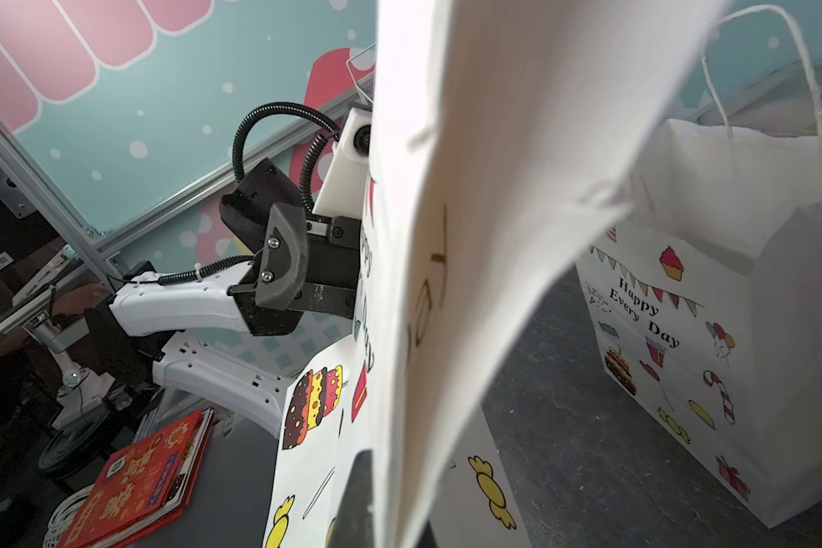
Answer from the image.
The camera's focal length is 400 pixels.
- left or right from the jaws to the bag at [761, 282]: right
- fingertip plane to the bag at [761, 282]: 6.5 inches
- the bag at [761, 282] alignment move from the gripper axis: right: 9.7 inches; down: 1.7 inches
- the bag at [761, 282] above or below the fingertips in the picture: above
